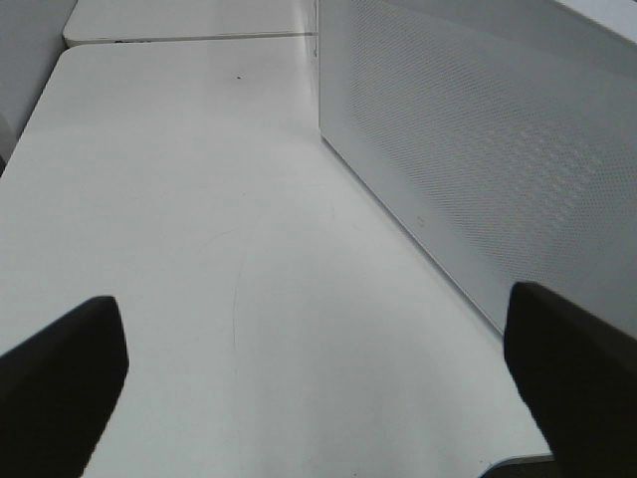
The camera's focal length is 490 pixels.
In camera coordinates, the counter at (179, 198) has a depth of 50 centimetres.
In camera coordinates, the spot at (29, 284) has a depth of 43 centimetres.
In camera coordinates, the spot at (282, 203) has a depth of 49 centimetres.
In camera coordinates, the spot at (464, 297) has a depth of 42 centimetres.
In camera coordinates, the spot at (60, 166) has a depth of 53 centimetres.
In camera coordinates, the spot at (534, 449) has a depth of 34 centimetres.
